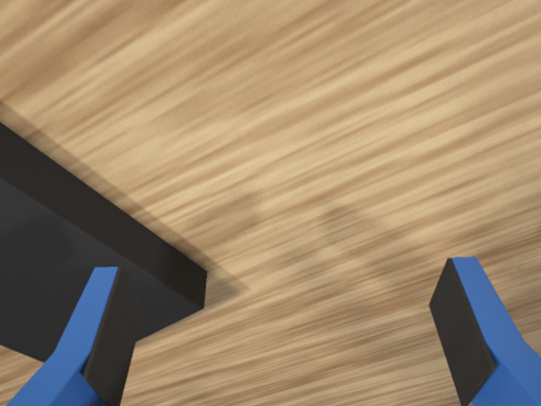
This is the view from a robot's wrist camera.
Which one's further back, pixel (170, 7) or the box seen at (55, 247)?
the box seen at (55, 247)

How far is pixel (170, 7) away from the box seen at (55, 247)? Use m.
0.10 metres

Pixel (324, 270) and pixel (285, 147): which of them is farther from the lens?
pixel (324, 270)

Taking depth into account, what's the distance between pixel (285, 147) and pixel (478, 137)? Use m.
0.08 metres

I want to know how far pixel (208, 203) is from the camera. Use m.
0.19 metres

How far into the scene is pixel (478, 137), counting from the camera? Use m.
0.17 metres

